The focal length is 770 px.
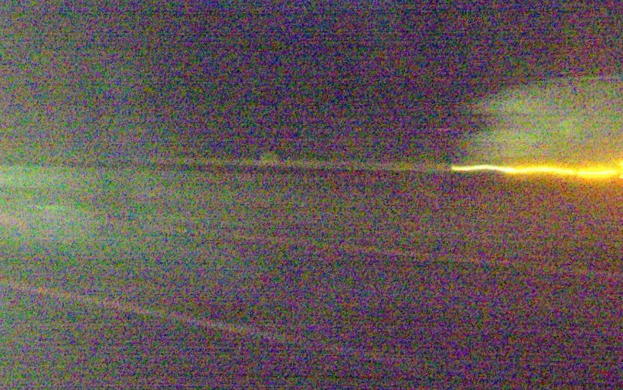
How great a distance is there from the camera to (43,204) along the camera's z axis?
13.6 meters

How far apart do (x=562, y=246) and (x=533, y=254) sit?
12.8 inches

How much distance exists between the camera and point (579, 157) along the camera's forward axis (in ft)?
95.7

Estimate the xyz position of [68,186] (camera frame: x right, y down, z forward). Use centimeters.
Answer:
(-442, -13, 1361)

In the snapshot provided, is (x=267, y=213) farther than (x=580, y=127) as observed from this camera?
No

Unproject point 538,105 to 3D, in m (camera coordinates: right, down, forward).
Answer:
(7.98, -3.19, 29.65)

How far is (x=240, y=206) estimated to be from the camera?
1163cm

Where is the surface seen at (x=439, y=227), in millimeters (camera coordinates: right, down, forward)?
(1522, 375, 10098)

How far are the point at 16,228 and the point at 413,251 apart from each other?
5589mm

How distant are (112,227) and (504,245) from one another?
542cm

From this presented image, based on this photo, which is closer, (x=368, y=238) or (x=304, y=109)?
(x=368, y=238)

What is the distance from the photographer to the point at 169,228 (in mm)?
11265

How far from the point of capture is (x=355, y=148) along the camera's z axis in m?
51.2

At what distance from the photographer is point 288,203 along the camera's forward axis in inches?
442

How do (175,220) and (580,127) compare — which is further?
(580,127)

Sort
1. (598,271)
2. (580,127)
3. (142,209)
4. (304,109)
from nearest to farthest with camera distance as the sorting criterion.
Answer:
(598,271) < (142,209) < (580,127) < (304,109)

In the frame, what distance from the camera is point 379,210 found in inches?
416

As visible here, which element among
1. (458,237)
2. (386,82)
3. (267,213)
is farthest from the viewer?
(386,82)

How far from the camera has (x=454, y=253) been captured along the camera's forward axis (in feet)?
32.0

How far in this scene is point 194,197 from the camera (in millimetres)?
12064

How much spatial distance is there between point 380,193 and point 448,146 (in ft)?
122

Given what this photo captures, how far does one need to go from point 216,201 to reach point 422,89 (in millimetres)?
49370

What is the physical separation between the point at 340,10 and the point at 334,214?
199 feet
